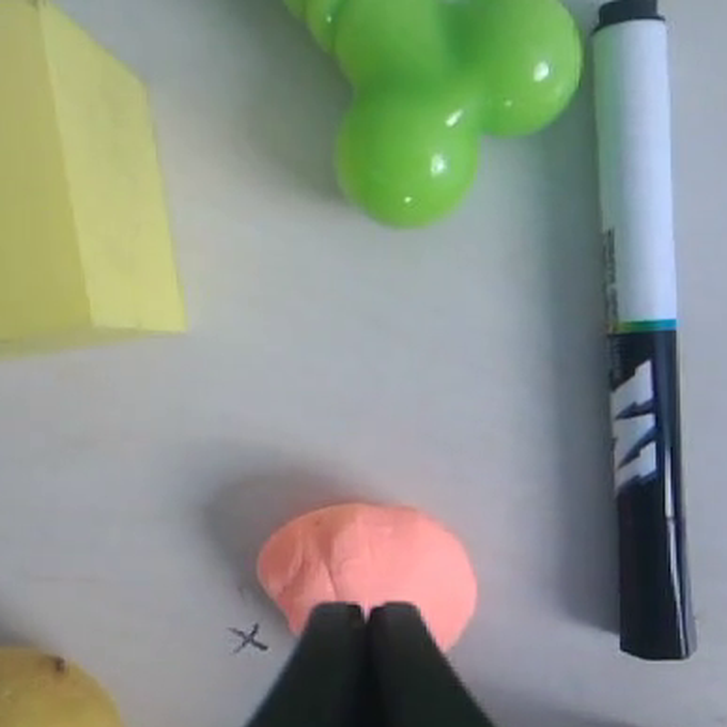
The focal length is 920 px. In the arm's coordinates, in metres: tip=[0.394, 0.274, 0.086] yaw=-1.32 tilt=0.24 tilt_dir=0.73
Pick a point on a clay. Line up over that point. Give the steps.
Clay: pixel (369, 558)
Going straight down, the gripper lands at: (403, 508)
Gap right in the picture ≈ -0.007 m
Gap up in the picture ≈ -0.010 m
Picture right, in the arm's axes = (cos(yaw), sin(yaw)) = (cos(-1.32), sin(-1.32)) = (0.248, -0.969)
Picture up, in the arm's axes = (-sin(yaw), cos(yaw)) = (0.969, 0.248)
Move = gap right · picture right + gap up · picture up = -0.007 · (0.248, -0.969) + (-0.010) · (0.969, 0.248) = (-0.011, 0.004) m
Target = tip + move = (0.394, 0.274) + (-0.011, 0.004) = (0.383, 0.278) m
Length of the move = √((-0.011)² + 0.004²) = 0.012 m
Lined up before the move (within 0.02 m)? 0.012 < 0.02, so yes
